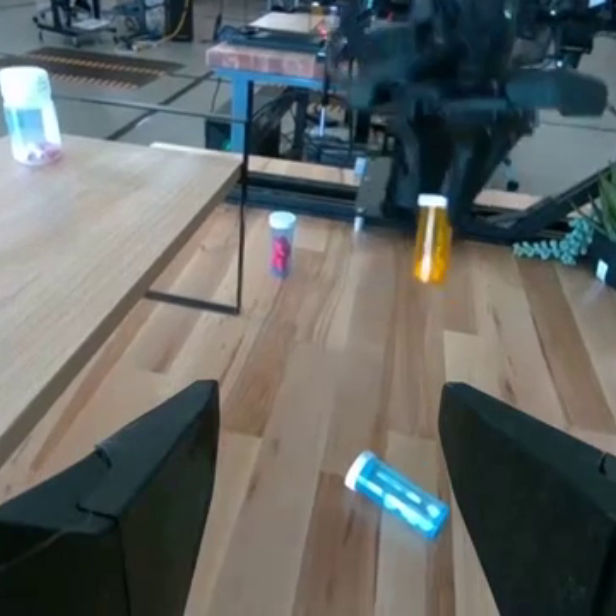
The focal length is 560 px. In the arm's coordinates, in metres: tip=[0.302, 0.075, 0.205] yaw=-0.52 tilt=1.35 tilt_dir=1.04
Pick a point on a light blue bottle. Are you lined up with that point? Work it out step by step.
Light blue bottle: at (375, 479)
Going straight down, the gripper lands: below the picture
Error right in the picture ≈ 0.056 m
Error up in the picture ≈ 0.156 m
Picture right, in the arm's axes = (cos(yaw), sin(yaw)) = (cos(-0.52), sin(-0.52)) = (0.868, -0.497)
Picture up, in the arm's axes = (-sin(yaw), cos(yaw)) = (0.497, 0.868)
Move = error right × picture right + error up × picture up = 0.056 × (0.868, -0.497) + 0.156 × (0.497, 0.868) = (0.126, 0.108) m
Goal = tip + move = (0.302, 0.075) + (0.126, 0.108) = (0.428, 0.183) m
Length of the move = √(0.126² + 0.108²) = 0.166 m
Lined up (within 0.02 m)? 0.166 ≥ 0.02, so no
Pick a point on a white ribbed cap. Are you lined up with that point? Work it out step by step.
White ribbed cap: at (24, 79)
Going straight down, the gripper lands: below the picture
Error right in the picture ≈ -0.197 m
Error up in the picture ≈ 0.331 m
Picture right, in the arm's axes = (cos(yaw), sin(yaw)) = (cos(-0.52), sin(-0.52)) = (0.868, -0.497)
Picture up, in the arm's axes = (-sin(yaw), cos(yaw)) = (0.497, 0.868)
Move = error right × picture right + error up × picture up = -0.197 × (0.868, -0.497) + 0.331 × (0.497, 0.868) = (-0.006, 0.385) m
Goal = tip + move = (0.302, 0.075) + (-0.006, 0.385) = (0.296, 0.460) m
Length of the move = √((-0.006)² + 0.385²) = 0.385 m
Lined up (within 0.02 m)? 0.385 ≥ 0.02, so no
